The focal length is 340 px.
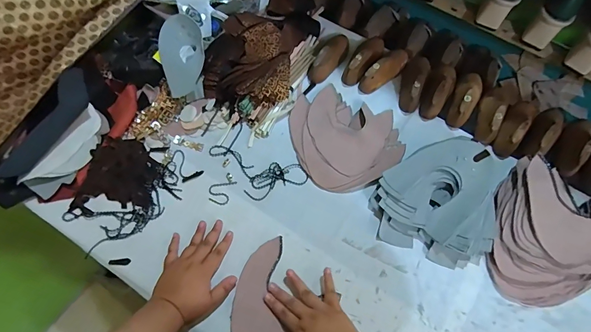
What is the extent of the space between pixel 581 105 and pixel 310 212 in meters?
0.765

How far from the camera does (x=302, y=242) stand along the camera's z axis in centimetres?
61.3

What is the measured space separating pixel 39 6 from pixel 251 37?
1.228ft

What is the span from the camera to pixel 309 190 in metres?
0.650

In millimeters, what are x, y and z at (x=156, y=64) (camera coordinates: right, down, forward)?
(-277, -202, 686)

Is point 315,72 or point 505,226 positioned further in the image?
point 315,72

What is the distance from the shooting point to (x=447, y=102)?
716 millimetres

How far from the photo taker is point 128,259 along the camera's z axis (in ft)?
1.959

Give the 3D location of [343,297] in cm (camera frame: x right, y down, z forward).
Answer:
(8.1, 22.1, 57.8)

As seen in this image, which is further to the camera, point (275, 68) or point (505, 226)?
point (275, 68)

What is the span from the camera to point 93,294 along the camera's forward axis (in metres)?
1.345

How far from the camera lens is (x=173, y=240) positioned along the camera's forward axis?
0.603 metres

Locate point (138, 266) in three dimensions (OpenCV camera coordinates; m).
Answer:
(-0.270, 0.173, 0.591)

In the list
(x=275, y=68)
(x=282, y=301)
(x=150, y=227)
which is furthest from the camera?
(x=275, y=68)

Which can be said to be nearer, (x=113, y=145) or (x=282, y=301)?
(x=282, y=301)

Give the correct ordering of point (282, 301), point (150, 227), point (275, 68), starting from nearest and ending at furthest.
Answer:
point (282, 301), point (150, 227), point (275, 68)

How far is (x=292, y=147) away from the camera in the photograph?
26.91 inches

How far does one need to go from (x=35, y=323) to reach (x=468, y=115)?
1512 millimetres

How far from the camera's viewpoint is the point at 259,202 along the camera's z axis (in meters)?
0.643

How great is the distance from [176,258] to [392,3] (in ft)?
2.876

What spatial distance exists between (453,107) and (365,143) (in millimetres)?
196

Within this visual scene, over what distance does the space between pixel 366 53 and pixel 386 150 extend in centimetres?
21.1

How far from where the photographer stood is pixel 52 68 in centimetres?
68.0
